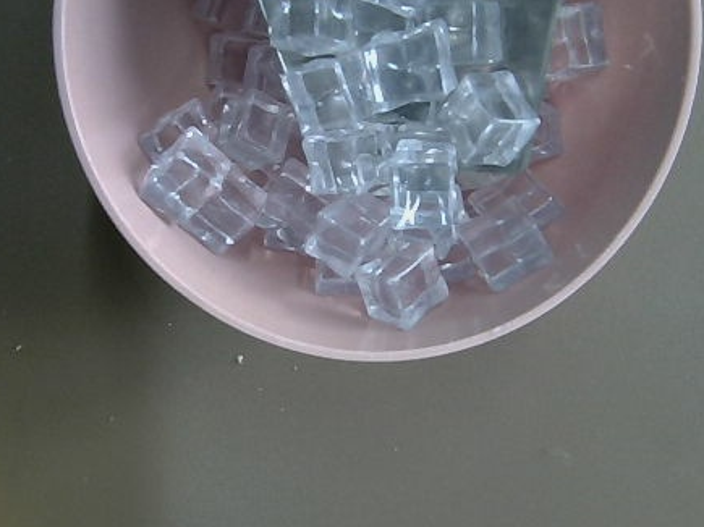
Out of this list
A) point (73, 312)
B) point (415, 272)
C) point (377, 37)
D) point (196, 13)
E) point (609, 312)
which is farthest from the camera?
point (609, 312)

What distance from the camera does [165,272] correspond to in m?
0.234

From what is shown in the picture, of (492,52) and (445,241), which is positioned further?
(445,241)

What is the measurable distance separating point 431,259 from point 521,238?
0.032 metres

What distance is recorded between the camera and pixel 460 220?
27.3 centimetres

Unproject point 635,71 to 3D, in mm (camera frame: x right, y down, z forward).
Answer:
(100, -68, 273)

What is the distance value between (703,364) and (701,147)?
10.2 cm

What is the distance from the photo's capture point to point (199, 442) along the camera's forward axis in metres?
0.344

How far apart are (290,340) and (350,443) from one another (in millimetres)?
127

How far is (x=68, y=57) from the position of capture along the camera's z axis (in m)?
0.222

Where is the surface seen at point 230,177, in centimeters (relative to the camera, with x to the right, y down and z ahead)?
(-4.4, -3.1, 26.8)

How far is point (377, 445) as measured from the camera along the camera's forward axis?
0.356 meters

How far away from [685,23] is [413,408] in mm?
197

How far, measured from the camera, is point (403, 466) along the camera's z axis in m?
0.359

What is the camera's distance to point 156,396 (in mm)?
339

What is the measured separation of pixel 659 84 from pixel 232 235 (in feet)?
0.512

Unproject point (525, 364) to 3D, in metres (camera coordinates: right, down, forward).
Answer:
(0.081, 0.047, 0.359)

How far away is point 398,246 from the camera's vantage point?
26.2cm

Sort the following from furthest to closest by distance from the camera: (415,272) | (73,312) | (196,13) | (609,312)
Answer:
(609,312) > (73,312) > (196,13) > (415,272)

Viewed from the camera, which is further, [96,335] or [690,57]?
[96,335]

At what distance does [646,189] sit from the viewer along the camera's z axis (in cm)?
25.1

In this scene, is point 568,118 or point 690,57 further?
point 568,118

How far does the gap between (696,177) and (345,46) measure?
0.656 feet
